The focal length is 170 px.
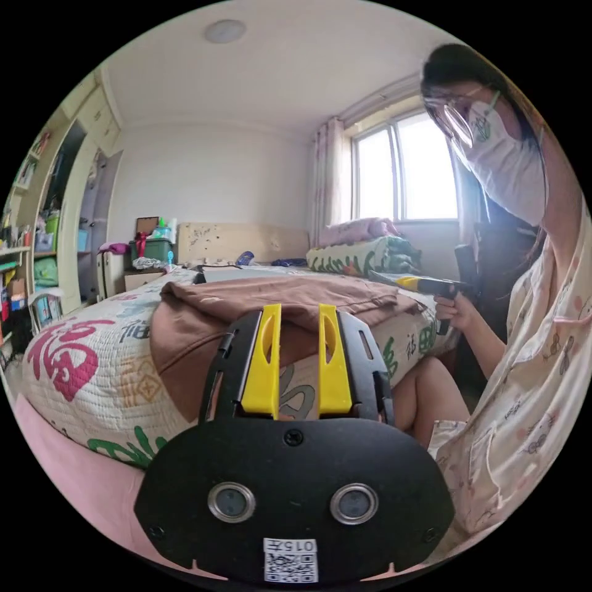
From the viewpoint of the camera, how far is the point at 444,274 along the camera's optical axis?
1173 mm

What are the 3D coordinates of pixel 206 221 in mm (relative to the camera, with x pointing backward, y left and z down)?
(-2172, 1363, -1198)

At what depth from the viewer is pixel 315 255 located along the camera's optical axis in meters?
1.789

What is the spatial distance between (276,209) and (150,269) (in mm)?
2092

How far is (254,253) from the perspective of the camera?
2561 mm

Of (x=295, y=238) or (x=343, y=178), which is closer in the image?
(x=343, y=178)

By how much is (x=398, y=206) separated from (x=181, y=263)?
2.910 meters

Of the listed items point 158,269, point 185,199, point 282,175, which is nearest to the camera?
point 158,269

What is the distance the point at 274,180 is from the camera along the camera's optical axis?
247.7 cm

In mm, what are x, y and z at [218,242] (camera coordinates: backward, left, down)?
(-2276, 1169, -880)

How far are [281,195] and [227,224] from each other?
1.053 metres

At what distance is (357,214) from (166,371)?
108.00 inches

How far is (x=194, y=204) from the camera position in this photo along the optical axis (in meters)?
2.023

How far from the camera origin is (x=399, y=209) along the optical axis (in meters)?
1.689

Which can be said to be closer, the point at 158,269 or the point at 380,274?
the point at 380,274

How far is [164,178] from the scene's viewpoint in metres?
1.684

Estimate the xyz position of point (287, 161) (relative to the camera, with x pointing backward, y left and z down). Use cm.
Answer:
(-246.4, 20.7, -248.7)

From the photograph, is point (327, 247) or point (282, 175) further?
point (282, 175)

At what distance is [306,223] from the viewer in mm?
2948

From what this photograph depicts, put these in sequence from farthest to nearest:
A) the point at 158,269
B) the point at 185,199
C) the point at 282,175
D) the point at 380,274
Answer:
the point at 282,175 → the point at 185,199 → the point at 158,269 → the point at 380,274

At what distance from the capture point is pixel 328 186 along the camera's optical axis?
2179 millimetres

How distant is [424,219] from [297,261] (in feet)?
6.003

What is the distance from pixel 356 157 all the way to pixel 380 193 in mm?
813
